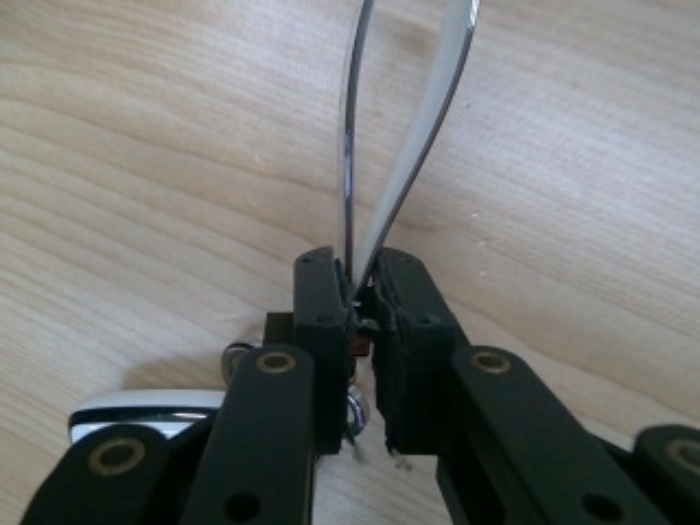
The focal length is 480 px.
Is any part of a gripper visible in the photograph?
Yes, parts of a gripper are visible.
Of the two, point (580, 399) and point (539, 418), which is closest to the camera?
point (539, 418)
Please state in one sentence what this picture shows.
The picture shows a black gripper with its jaws around the narrow end of a pale, shiny-edged looped object, above a light wood-grain surface.
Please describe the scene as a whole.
Two black jaws with jointed arms and brass-coloured pivots extend from the bottom of the view, and two thin, curved strips with shiny edges rise from between them. A white and silver object with a dark stripe lies at the lower left, near some metallic ring-like parts. The background is a pale surface with visible wood grain.
